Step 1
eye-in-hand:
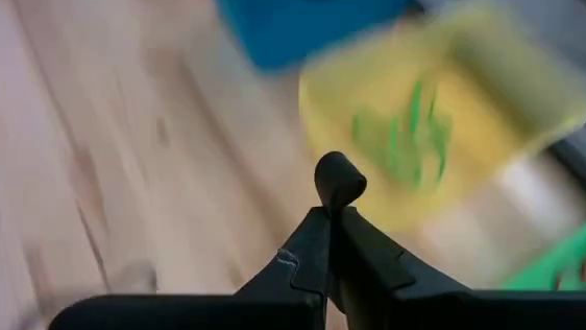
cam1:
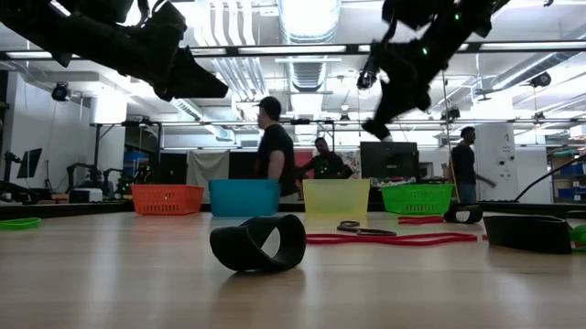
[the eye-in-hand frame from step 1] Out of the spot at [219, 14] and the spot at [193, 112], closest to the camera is the spot at [193, 112].
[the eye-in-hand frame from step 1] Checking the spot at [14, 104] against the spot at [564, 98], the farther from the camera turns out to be the spot at [14, 104].
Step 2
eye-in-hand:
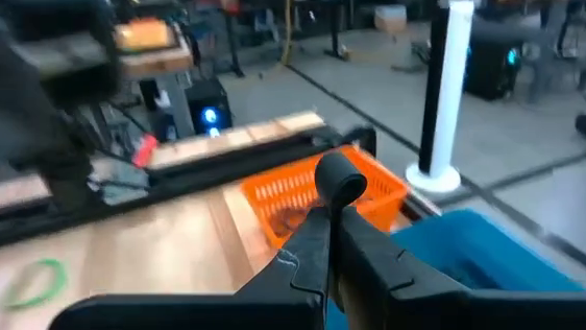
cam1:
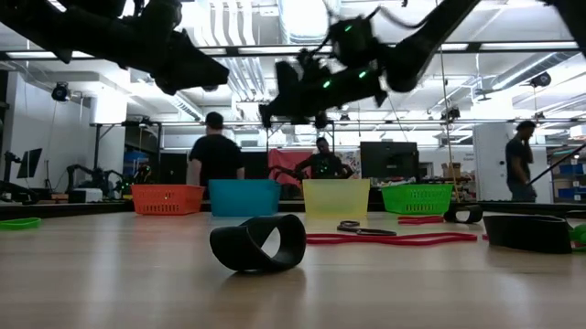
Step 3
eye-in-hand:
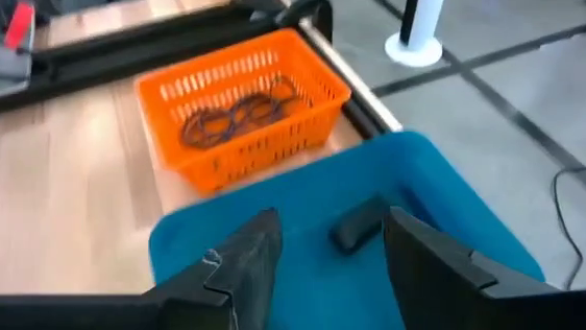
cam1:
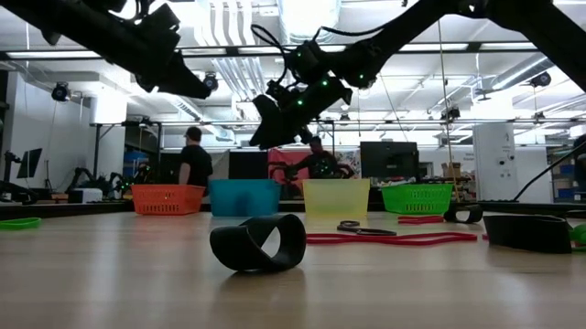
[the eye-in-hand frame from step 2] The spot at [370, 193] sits 39.8 cm from the camera.
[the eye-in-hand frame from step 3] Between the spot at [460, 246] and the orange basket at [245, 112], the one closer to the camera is the spot at [460, 246].
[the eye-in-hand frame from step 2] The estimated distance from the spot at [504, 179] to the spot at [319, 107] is 151.9 cm.
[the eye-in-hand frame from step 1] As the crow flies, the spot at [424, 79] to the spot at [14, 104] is 37.0 cm.
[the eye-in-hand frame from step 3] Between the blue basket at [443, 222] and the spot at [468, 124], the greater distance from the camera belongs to the spot at [468, 124].
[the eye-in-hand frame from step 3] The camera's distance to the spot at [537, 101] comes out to 149.2 cm.
